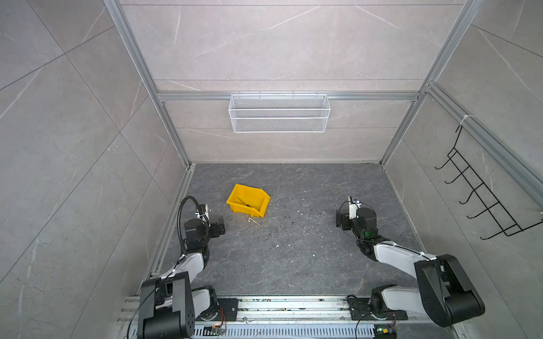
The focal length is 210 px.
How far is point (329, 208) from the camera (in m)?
1.038
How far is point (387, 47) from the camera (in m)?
0.814
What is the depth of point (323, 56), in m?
0.824
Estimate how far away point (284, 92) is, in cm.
92.4
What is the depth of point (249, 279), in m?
0.818
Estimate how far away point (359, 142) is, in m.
1.166
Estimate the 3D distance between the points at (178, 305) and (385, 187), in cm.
108.6
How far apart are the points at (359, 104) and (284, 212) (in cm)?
63.6
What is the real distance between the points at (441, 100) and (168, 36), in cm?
108.4
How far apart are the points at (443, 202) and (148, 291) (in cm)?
106.0
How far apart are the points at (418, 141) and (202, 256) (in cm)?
107.0
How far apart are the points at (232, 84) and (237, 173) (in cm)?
47.5
